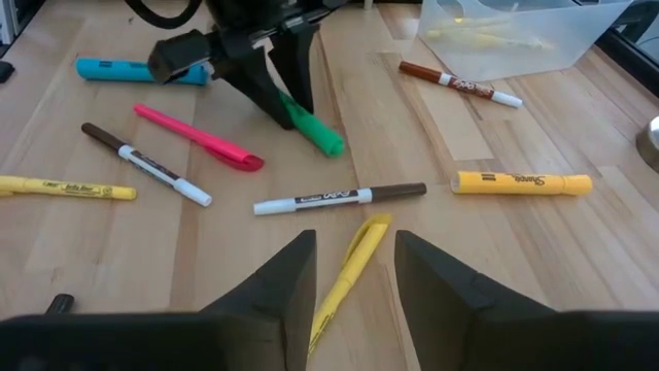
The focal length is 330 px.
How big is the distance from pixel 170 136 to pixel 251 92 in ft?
0.265

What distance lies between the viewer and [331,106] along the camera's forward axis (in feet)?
1.088

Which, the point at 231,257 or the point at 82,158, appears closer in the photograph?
the point at 231,257

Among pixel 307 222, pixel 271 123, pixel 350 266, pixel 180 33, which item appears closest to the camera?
pixel 350 266

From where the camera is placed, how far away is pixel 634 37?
48.2 centimetres

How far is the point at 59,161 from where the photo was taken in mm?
263

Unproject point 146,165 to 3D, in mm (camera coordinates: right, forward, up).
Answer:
(-139, 257, 17)

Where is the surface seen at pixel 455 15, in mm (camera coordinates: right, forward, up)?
(139, 354, 183)

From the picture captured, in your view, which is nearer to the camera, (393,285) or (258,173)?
(393,285)

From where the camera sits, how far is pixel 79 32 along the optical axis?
0.374 m

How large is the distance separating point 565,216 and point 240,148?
0.278m

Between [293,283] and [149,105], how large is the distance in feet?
0.998

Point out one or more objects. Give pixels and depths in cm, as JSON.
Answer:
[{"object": "yellow marker", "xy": [350, 262], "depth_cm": 22.3}]

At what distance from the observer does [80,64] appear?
12.39 inches

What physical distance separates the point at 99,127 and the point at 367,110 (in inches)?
9.59

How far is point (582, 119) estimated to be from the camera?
1.167 ft

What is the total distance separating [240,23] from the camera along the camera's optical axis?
0.261 m

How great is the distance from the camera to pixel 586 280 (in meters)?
0.240
